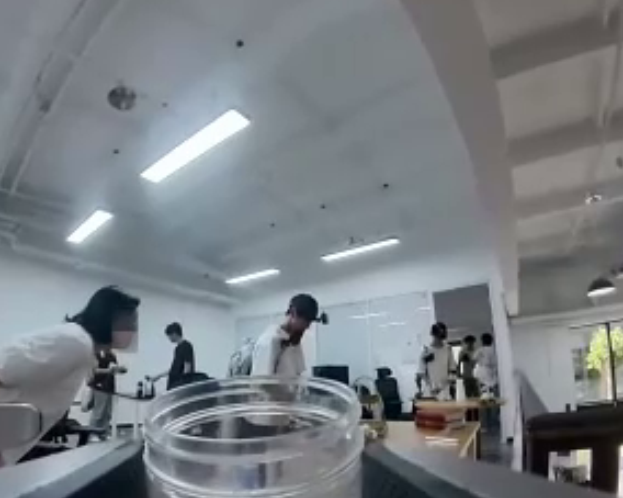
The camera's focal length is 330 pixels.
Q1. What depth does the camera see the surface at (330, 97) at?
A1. 319.8 cm

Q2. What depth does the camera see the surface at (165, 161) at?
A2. 252.5 cm

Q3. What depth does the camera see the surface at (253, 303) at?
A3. 689.6 cm

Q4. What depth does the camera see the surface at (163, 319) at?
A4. 562.5 cm

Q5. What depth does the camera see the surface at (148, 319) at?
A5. 539.6 cm

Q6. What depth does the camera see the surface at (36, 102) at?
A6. 231.2 cm

